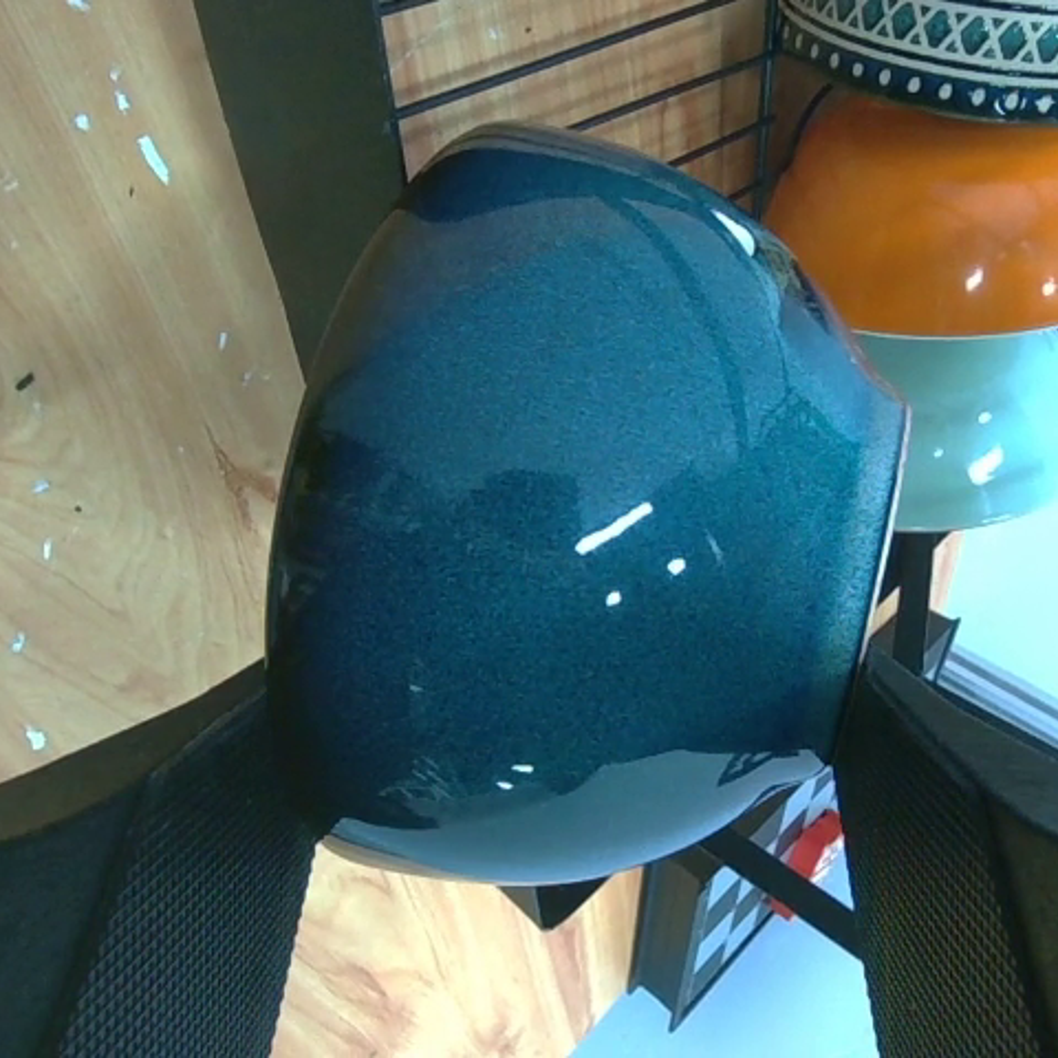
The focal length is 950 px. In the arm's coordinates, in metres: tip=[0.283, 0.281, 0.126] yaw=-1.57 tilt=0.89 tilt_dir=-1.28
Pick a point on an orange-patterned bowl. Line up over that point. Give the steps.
Orange-patterned bowl: at (970, 230)
Spot straight below the gripper: (220, 422)
Error right in the picture ~ 0.162 m
Error up in the picture ~ 0.021 m
Picture right, in the arm's axes = (cos(yaw), sin(yaw)) = (cos(-1.57), sin(-1.57)) = (0.001, -1.000)
Picture up, in the arm's axes = (-sin(yaw), cos(yaw)) = (1.000, 0.001)
Move = error right * picture right + error up * picture up = 0.162 * (0.001, -1.000) + 0.021 * (1.000, 0.001) = (0.021, -0.162) m
Goal = tip + move = (0.283, 0.281) + (0.021, -0.162) = (0.304, 0.119) m
Distance to move = sqrt(0.021**2 + (-0.162)**2) = 0.163 m
Lined up before the move (within 0.02 m)? 0.163 >= 0.02, so no
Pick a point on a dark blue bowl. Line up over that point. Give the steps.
Dark blue bowl: at (587, 497)
Spot straight below the gripper: (220, 422)
Error right in the picture ~ -0.016 m (measured in the arm's xy plane; from this camera angle, the point appears right of the landing spot)
Error up in the picture ~ 0.046 m (measured in the arm's xy plane; from this camera angle, the point appears below the landing spot)
Picture right, in the arm's axes = (cos(yaw), sin(yaw)) = (cos(-1.57), sin(-1.57)) = (0.001, -1.000)
Picture up, in the arm's axes = (-sin(yaw), cos(yaw)) = (1.000, 0.001)
Move = error right * picture right + error up * picture up = -0.016 * (0.001, -1.000) + 0.046 * (1.000, 0.001) = (0.046, 0.016) m
Goal = tip + move = (0.283, 0.281) + (0.046, 0.016) = (0.329, 0.297) m
Distance to move = sqrt(0.046**2 + 0.016**2) = 0.049 m
Lined up before the move (within 0.02 m)? 0.049 >= 0.02, so no
